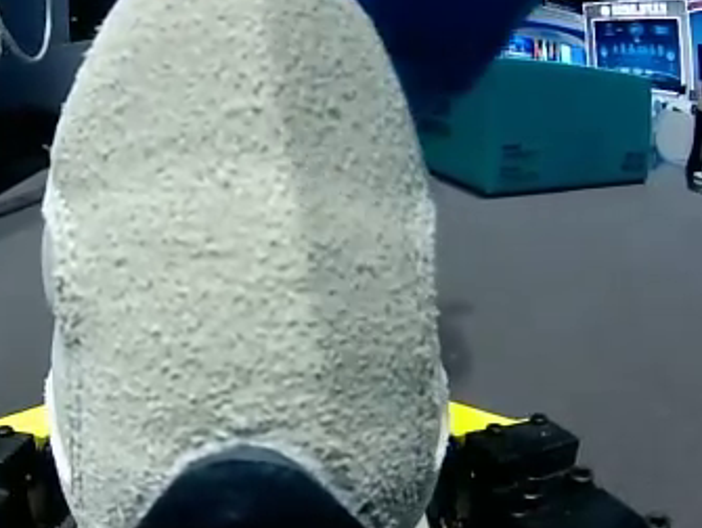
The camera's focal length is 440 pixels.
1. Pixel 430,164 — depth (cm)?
53.8 cm
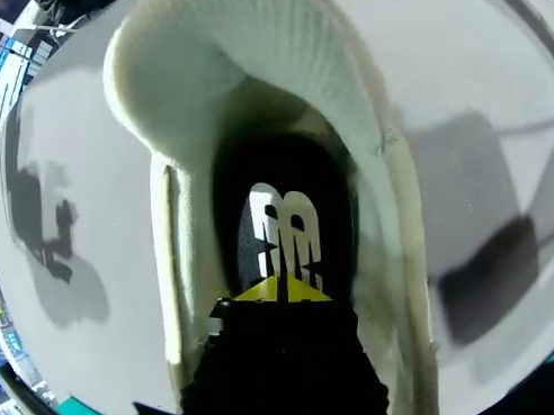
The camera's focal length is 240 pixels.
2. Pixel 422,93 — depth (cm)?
12.6 cm
